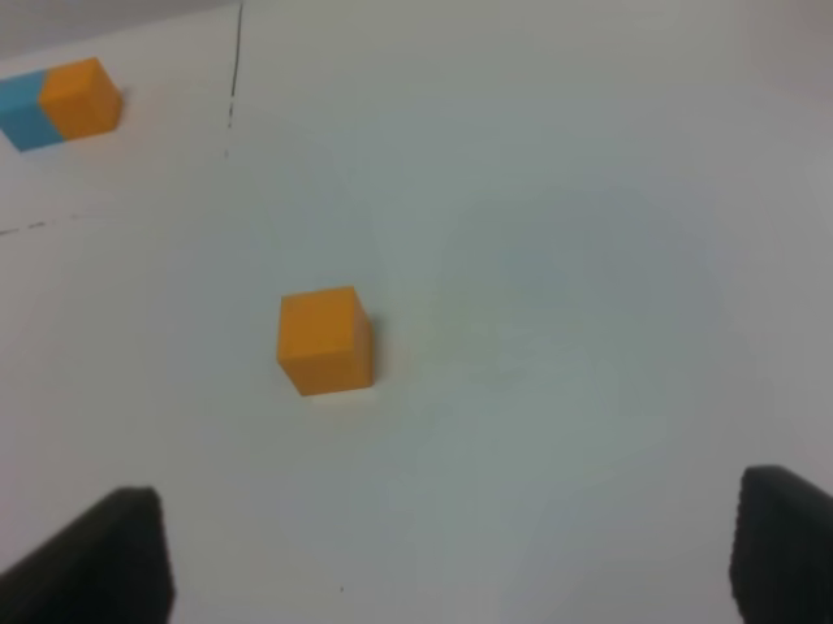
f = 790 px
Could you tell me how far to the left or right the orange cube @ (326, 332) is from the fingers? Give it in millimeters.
37 millimeters left
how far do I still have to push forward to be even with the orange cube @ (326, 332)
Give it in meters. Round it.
approx. 0.22 meters
